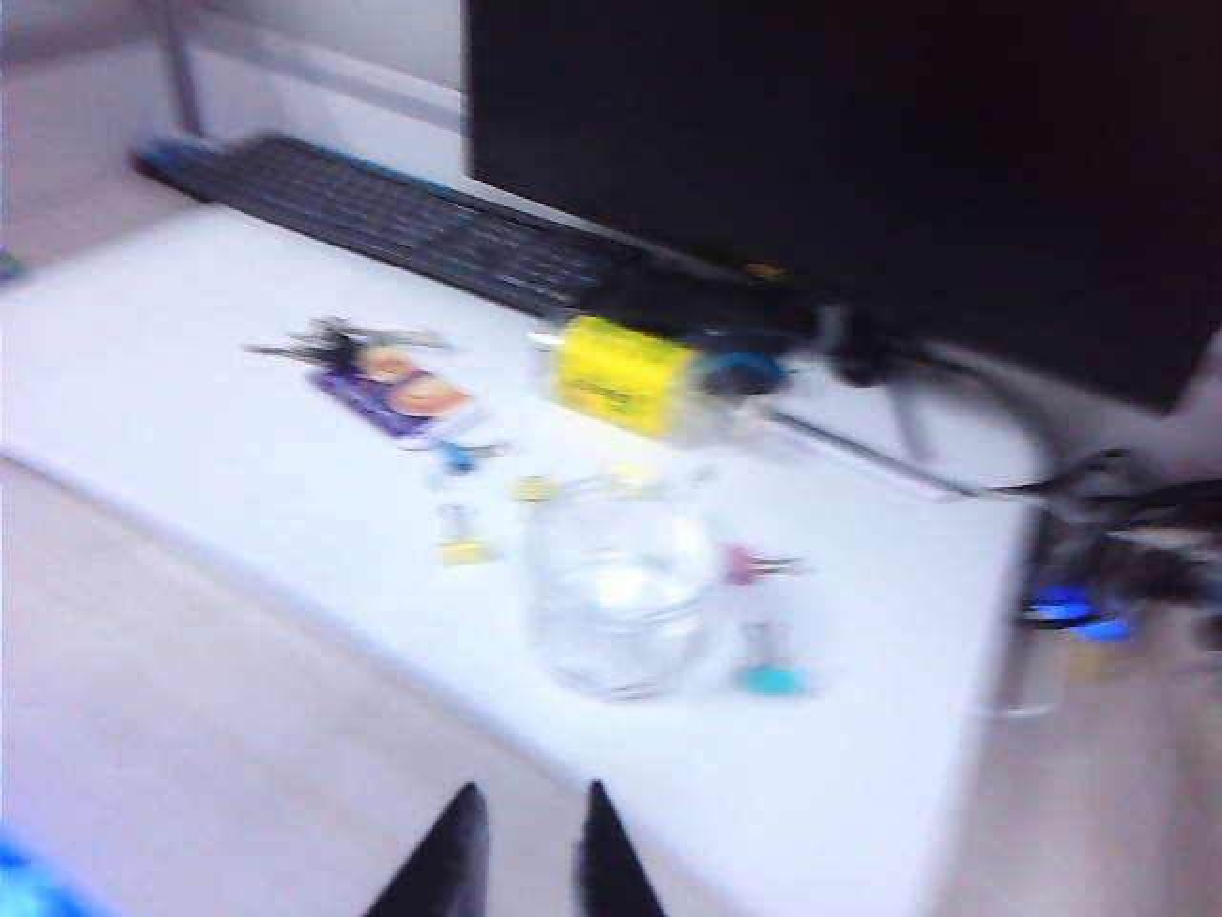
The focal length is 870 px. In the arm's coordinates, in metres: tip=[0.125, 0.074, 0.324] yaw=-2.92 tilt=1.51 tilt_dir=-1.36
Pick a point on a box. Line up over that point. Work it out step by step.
Box: pixel (615, 591)
Where the gripper would land: below the picture
Gap right in the picture ≈ 0.027 m
Gap up in the picture ≈ 0.295 m
Picture right, in the arm's axes = (cos(yaw), sin(yaw)) = (cos(-2.92), sin(-2.92)) = (-0.976, -0.220)
Picture up, in the arm's axes = (-sin(yaw), cos(yaw)) = (0.220, -0.976)
Move = gap right × picture right + gap up × picture up = 0.027 × (-0.976, -0.220) + 0.295 × (0.220, -0.976) = (0.039, -0.294) m
Goal = tip + move = (0.125, 0.074) + (0.039, -0.294) = (0.164, -0.220) m
Length of the move = √(0.039² + (-0.294)²) = 0.297 m
Lined up before the move (within 0.02 m)? 0.297 ≥ 0.02, so no
